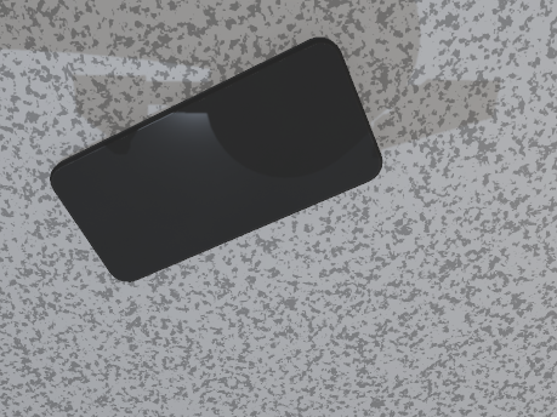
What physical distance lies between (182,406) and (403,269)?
15.5 centimetres

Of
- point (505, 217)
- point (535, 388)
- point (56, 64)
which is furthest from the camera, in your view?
point (535, 388)

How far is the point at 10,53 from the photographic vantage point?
8.89 inches

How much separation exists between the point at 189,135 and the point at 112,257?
77 millimetres

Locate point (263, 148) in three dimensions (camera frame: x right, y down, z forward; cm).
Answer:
(-0.7, -2.8, 24.3)

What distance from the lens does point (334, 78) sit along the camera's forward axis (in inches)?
9.11

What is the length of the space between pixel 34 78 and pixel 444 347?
10.14 inches

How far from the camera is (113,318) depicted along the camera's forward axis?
287 mm

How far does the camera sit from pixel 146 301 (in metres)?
0.283

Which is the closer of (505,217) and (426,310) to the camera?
(505,217)

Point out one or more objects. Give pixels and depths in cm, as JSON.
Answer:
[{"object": "phone", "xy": [222, 163], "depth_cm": 24.4}]

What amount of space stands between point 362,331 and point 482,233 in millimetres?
83

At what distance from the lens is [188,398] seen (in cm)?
31.3

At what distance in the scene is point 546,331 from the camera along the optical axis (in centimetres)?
30.6

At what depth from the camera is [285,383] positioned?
1.025 ft

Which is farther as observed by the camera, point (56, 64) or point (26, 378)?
point (26, 378)

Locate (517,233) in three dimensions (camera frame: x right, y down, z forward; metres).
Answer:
(0.121, 0.013, 0.278)

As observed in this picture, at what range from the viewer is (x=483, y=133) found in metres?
0.255
